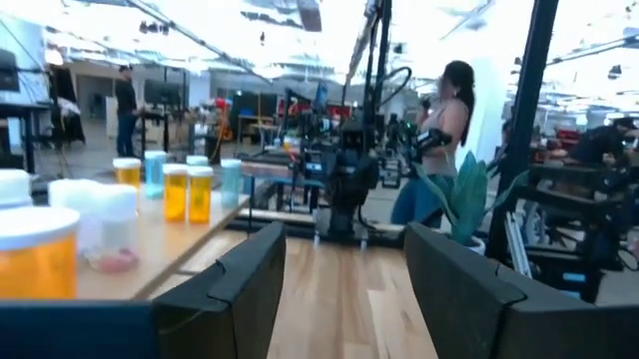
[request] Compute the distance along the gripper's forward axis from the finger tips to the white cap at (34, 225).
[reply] 38 mm
